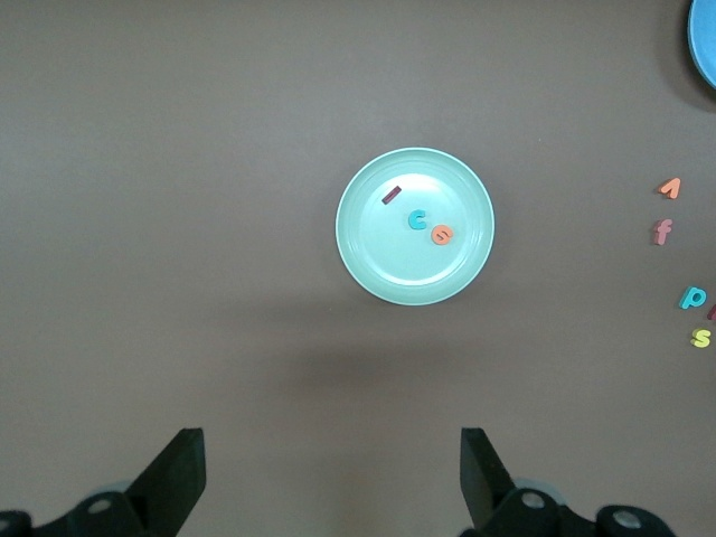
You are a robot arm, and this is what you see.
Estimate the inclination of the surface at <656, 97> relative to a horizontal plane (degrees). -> 0
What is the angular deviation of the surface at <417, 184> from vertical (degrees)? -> 87
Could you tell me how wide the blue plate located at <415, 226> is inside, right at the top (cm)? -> 18.4
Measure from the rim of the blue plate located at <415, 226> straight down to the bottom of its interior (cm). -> 1.9
